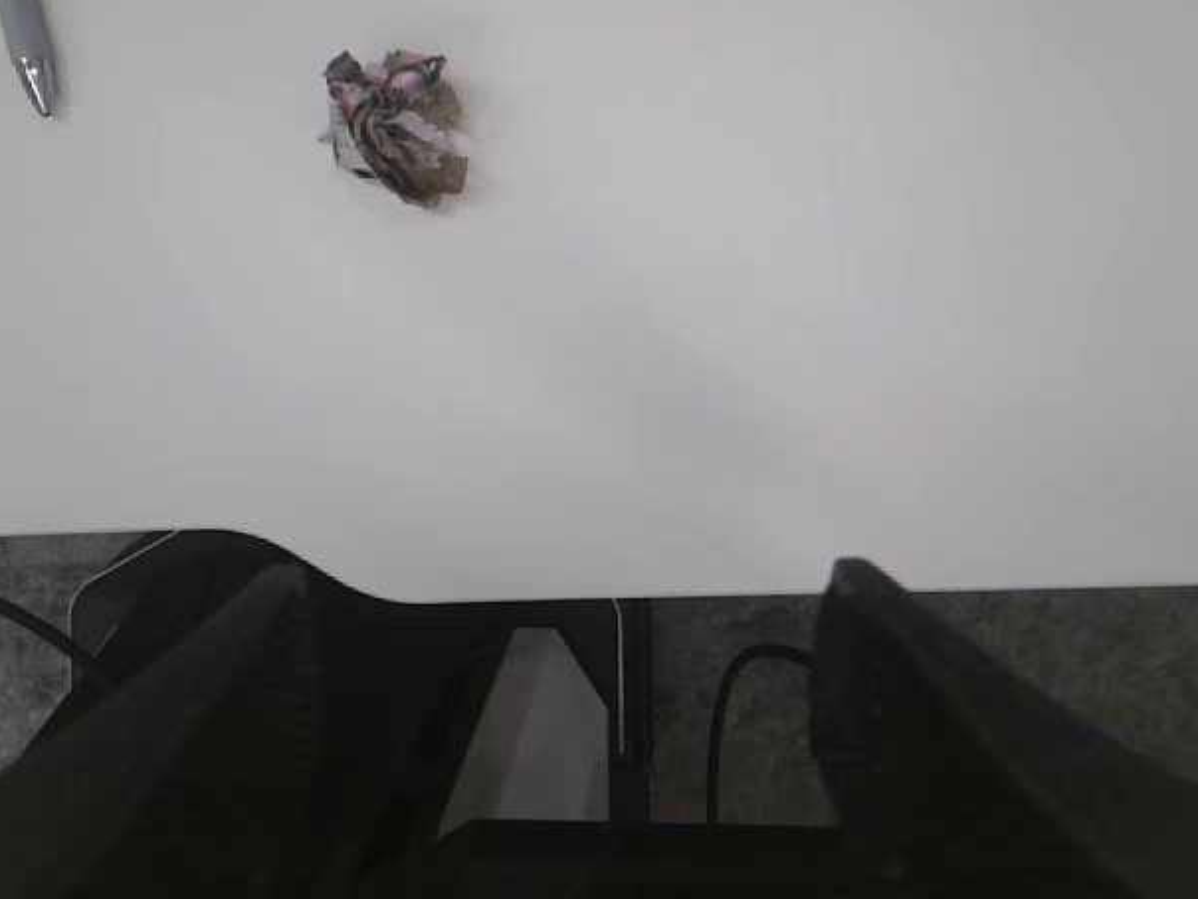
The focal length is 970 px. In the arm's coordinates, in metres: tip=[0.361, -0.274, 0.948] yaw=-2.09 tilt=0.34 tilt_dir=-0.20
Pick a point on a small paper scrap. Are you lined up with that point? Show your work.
Small paper scrap: pixel (395, 111)
Spot straight below the gripper: (608, 413)
Offset right in the picture ~ -0.058 m
Offset up in the picture ~ 0.084 m
Picture right, in the arm's axes = (cos(yaw), sin(yaw)) = (cos(-2.09), sin(-2.09)) = (-0.496, -0.868)
Picture up, in the arm's axes = (-sin(yaw), cos(yaw)) = (0.868, -0.496)
Move = offset right * picture right + offset up * picture up = -0.058 * (-0.496, -0.868) + 0.084 * (0.868, -0.496) = (0.102, 0.009) m
New position = tip + move = (0.361, -0.274) + (0.102, 0.009) = (0.463, -0.265) m
Length of the move = sqrt(0.102**2 + 0.009**2) = 0.102 m
Lined up (within 0.02 m)? 0.102 >= 0.02, so no
